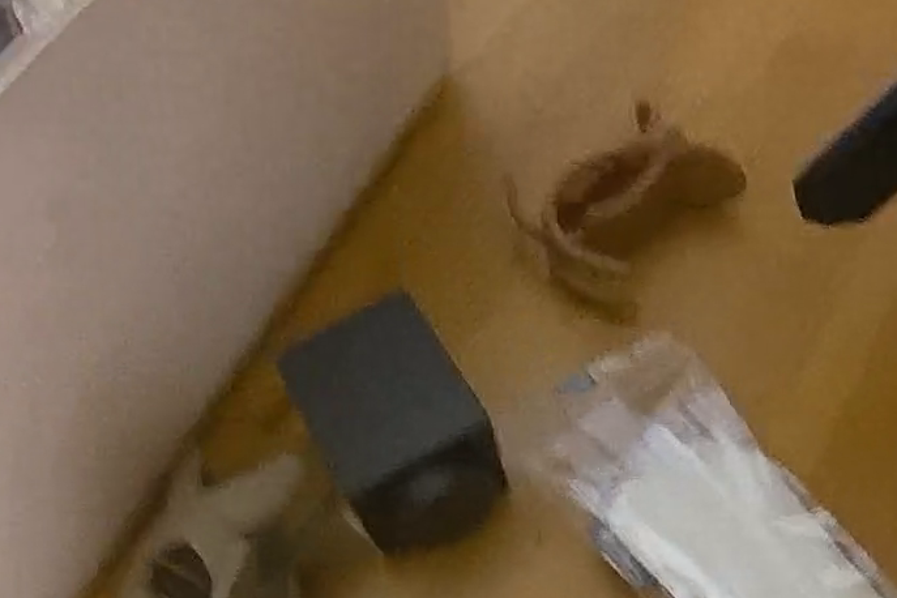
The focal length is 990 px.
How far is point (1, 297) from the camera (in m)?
0.140
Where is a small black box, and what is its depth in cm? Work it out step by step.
Pixel: (398, 422)
Edge pixels: (341, 319), (458, 540)
Apparent size = √((458 - 341)² + (540 - 319)²) = 250 px
Actual size ≈ 5.1 cm
Depth = focal length · actual size / apparent size = 990 · 5.1 / 250 = 20.2 cm
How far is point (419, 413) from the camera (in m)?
0.187
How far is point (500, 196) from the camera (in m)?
0.252
